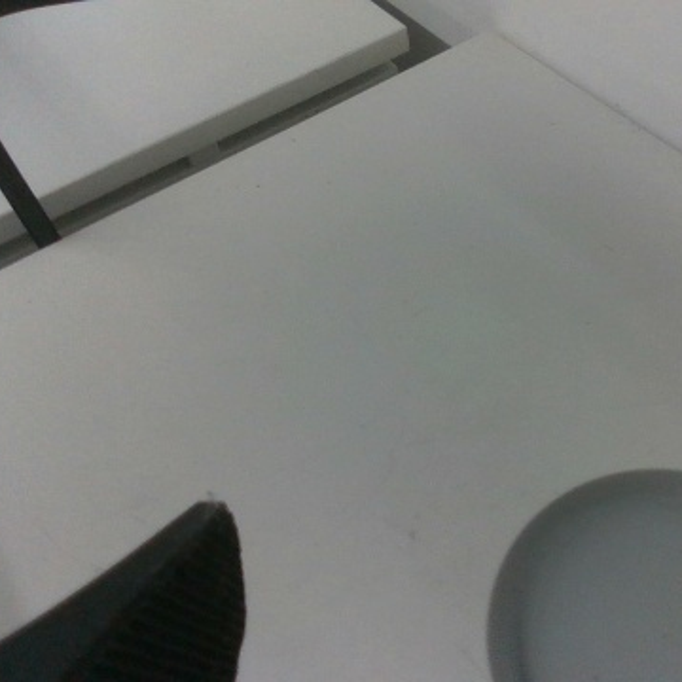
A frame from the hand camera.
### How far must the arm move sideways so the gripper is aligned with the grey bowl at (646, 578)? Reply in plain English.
About 3.8 inches to the right, I think.

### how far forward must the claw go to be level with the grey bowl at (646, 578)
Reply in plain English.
11.5 inches or so.

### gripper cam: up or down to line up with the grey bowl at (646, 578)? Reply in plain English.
Shift down.

